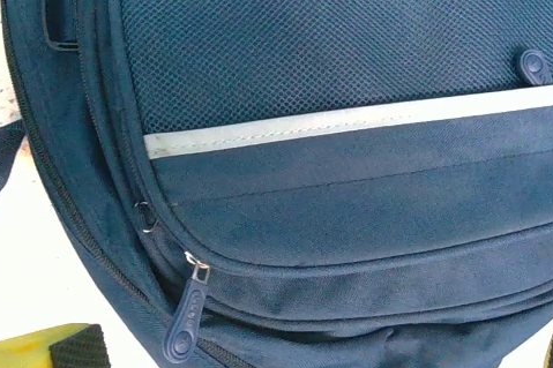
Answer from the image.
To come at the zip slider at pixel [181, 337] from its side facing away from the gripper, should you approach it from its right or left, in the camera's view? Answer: left
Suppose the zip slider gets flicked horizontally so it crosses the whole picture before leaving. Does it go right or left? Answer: right
